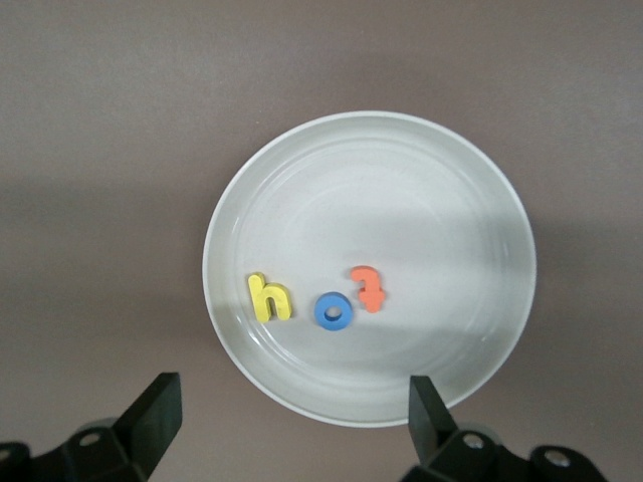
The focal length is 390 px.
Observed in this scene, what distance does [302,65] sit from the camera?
0.234 meters

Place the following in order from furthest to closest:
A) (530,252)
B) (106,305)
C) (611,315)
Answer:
(106,305) > (611,315) > (530,252)

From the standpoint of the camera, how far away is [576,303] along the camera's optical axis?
25.3 centimetres

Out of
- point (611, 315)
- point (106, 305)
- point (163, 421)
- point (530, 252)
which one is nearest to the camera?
point (163, 421)

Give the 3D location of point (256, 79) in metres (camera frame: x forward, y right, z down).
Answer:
(0.237, -0.041, -0.100)

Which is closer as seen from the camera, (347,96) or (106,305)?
(347,96)

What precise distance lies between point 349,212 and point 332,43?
0.101 m

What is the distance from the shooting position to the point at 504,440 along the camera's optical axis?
278 mm

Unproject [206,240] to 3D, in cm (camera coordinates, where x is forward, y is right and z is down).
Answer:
(23.3, -7.1, -0.1)

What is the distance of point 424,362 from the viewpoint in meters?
0.262

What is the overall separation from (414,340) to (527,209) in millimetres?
112

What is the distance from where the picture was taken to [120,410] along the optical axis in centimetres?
29.8

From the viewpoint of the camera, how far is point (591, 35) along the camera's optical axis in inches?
8.61

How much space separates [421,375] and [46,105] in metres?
0.305

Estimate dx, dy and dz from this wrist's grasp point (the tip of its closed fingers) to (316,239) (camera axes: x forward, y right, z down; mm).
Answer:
(87, 6, -62)

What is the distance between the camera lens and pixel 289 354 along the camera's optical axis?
268 millimetres

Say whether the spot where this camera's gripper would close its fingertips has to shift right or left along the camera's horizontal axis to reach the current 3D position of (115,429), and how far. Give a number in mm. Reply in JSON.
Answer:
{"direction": "left", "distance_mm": 50}

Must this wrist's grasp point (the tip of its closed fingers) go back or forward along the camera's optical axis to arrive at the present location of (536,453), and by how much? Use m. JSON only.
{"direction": "back", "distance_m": 0.065}

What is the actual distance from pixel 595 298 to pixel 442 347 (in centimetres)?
10.4

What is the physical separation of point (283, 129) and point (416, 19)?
10.0 centimetres

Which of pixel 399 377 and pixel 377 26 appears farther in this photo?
pixel 399 377

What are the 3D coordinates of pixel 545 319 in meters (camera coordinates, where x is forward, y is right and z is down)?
(0.257, 0.147, 0.051)

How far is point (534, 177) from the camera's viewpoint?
0.780 ft

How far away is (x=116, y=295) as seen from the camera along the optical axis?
276 millimetres

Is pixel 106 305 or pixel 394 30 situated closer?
pixel 394 30

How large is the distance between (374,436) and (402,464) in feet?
0.104

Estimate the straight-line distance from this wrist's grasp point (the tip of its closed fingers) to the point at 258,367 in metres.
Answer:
0.106
